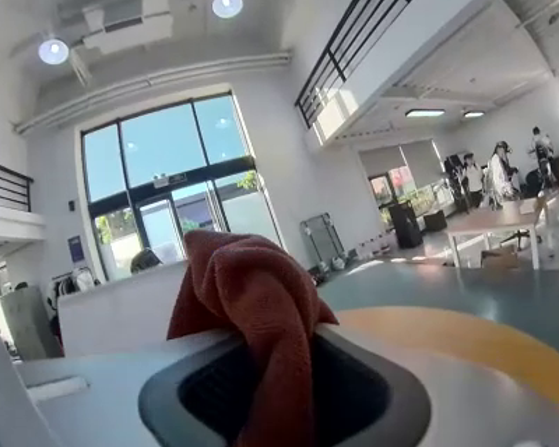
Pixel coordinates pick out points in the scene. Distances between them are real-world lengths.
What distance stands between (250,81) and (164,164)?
241.4 cm

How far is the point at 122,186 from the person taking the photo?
3.460m

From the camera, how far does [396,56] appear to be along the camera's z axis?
1688 mm

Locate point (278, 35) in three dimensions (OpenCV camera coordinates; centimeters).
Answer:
(-5.9, -372.9, 335.7)

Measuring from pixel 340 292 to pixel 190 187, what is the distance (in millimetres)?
3134

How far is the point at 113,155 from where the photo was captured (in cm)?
345.4

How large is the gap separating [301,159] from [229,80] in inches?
88.10

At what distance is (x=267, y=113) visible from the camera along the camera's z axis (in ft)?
12.763

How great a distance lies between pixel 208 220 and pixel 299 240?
1704 mm

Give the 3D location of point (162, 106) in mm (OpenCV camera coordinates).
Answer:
(-2403, -2366, 3705)

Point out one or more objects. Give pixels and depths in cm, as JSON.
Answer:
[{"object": "cloth", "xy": [260, 345], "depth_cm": 8.1}]

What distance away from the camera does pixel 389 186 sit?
4.290 metres

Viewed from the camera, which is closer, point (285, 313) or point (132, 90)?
point (285, 313)

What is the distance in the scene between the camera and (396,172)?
433.3cm

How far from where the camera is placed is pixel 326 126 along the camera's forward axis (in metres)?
3.319

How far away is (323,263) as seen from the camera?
11.993ft

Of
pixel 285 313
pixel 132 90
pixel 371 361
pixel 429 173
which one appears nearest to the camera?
pixel 371 361

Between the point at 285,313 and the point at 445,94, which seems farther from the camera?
the point at 445,94
